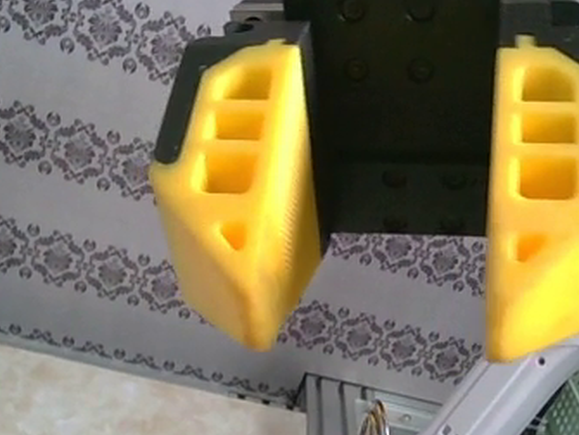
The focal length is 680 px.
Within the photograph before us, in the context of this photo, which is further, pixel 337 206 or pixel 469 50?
pixel 337 206

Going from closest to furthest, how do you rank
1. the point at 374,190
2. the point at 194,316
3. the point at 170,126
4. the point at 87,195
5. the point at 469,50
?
the point at 170,126, the point at 469,50, the point at 374,190, the point at 87,195, the point at 194,316

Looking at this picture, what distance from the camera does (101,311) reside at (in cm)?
82.0

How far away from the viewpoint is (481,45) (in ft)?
0.526

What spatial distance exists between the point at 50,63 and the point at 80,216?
6.53 inches

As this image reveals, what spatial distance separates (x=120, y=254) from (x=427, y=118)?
65.6cm

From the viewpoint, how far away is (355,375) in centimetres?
85.1

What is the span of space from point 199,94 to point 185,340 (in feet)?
2.355

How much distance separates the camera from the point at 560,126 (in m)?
0.128

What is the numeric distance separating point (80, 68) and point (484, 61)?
23.69 inches

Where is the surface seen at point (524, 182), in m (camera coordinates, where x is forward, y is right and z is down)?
(0.123, 0.044, -0.007)

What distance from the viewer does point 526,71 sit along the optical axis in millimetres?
135

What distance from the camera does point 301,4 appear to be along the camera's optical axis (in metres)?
0.166

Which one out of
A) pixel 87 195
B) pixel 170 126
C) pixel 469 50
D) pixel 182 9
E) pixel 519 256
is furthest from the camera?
pixel 87 195

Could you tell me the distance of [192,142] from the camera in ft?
0.450

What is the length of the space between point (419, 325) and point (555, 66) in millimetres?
711

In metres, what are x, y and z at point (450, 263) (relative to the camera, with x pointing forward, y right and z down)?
(0.781, 0.189, 0.054)

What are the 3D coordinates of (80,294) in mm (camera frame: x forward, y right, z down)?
(811, -236, 89)

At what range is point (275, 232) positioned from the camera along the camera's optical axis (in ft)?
0.415

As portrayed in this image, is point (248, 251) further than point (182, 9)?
No

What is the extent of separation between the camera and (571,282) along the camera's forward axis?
113 millimetres

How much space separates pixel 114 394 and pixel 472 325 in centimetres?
41.8

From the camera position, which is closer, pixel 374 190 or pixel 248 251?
pixel 248 251
